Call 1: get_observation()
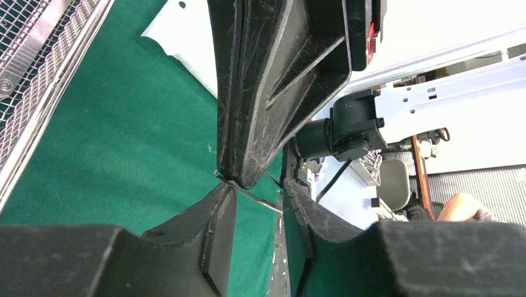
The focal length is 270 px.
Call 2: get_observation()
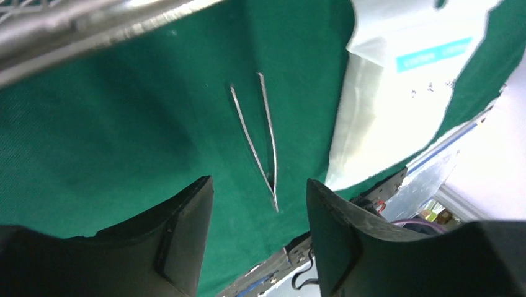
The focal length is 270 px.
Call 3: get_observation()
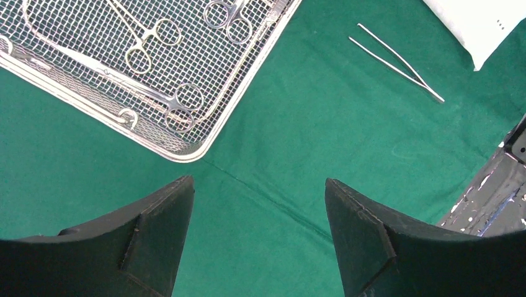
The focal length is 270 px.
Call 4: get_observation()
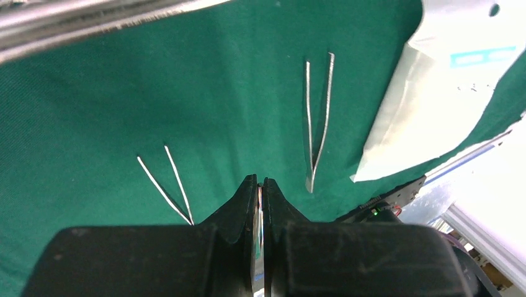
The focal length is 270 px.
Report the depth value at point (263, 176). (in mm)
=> 213
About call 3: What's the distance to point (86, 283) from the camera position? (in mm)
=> 60
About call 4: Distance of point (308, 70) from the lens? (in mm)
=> 161
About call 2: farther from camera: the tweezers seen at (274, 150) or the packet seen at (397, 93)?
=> tweezers
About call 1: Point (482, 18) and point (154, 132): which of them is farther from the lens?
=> point (482, 18)
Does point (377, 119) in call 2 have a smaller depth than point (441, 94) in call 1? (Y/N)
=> Y
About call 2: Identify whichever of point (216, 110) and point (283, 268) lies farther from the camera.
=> point (283, 268)
